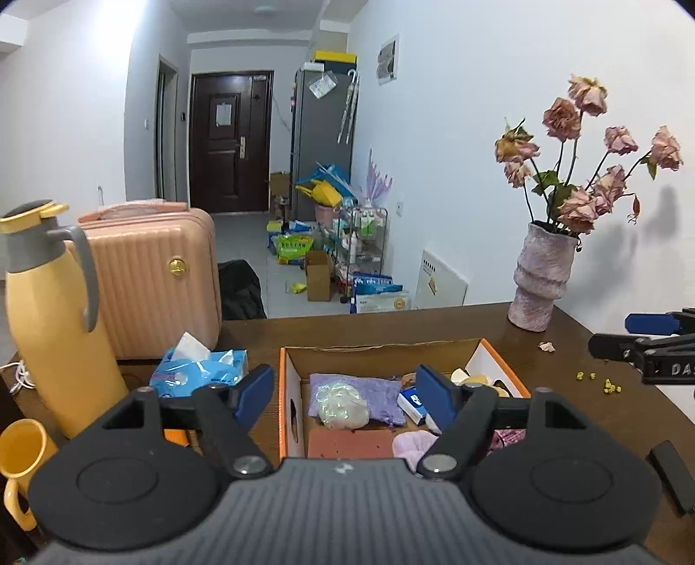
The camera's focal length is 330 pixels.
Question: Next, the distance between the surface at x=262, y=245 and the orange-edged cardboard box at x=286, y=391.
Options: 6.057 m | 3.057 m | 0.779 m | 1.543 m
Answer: 3.057 m

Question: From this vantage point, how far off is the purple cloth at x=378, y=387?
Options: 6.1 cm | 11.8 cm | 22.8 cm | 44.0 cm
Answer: 44.0 cm

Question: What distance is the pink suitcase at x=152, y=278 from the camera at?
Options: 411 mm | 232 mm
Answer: 411 mm

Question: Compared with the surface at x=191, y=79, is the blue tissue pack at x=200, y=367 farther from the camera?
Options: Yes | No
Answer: No

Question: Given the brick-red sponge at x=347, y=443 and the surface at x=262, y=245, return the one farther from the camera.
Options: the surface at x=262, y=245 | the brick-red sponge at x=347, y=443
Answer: the surface at x=262, y=245

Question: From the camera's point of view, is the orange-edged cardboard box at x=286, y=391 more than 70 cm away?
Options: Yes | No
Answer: No

